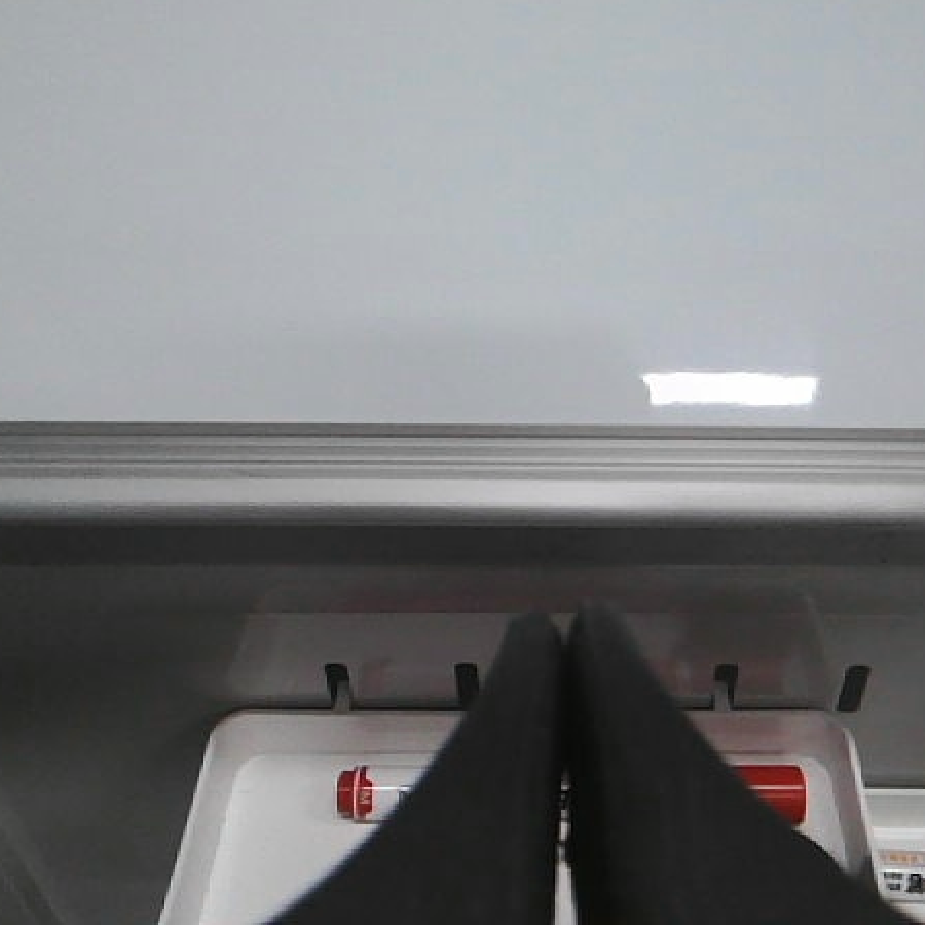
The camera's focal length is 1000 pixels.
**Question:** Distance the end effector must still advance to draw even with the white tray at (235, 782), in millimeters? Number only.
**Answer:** 161

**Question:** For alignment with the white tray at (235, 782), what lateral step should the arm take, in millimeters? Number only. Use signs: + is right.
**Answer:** -104

